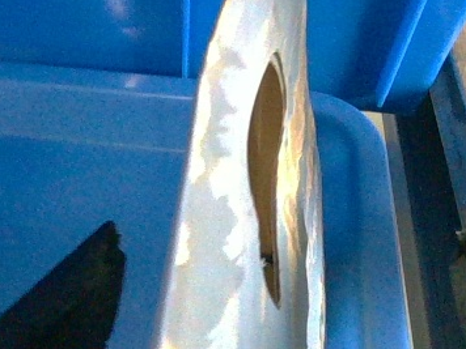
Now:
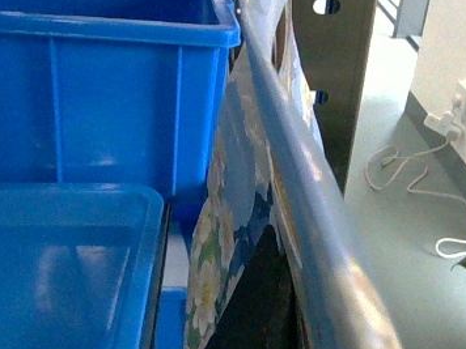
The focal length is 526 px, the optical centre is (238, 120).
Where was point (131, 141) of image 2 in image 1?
[331, 11]
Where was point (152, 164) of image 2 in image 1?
[359, 51]
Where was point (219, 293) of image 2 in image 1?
on the gripper
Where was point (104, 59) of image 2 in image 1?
out of view
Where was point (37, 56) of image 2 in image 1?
out of view
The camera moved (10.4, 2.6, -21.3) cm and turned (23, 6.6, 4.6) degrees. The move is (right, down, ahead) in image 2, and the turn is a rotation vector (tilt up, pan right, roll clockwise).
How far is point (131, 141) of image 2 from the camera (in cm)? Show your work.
Same point in image 1: (331, 11)
Lens distortion: small
Corrected for the turn = (331, 11) rotated by (-23, -6.6, -4.6) degrees = (268, 220)
Shift in x = 268 − 131 = 137 px
Pixels from centre = 268 − 238 = 30 px
Depth = (focal length × move right − pixels from centre × move ahead) / shift = (526 × 10.4 − 30 × (-21.3)) / 137 = (5470.4 − (-639)) / 137 = 6109.4 / 137 = 44.6 cm
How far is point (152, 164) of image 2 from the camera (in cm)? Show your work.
Same point in image 1: (359, 51)
Lens distortion: small
Corrected for the turn = (359, 51) rotated by (-23, -6.6, -4.6) degrees = (301, 258)
Shift in x = 301 − 152 = 149 px
Pixels from centre = 301 − 238 = 63 px
Depth = (focal length × move right − pixels from centre × move ahead) / shift = (526 × 10.4 − 63 × (-21.3)) / 149 = (5470.4 − (-1341.9)) / 149 = 6812.3 / 149 = 45.7 cm
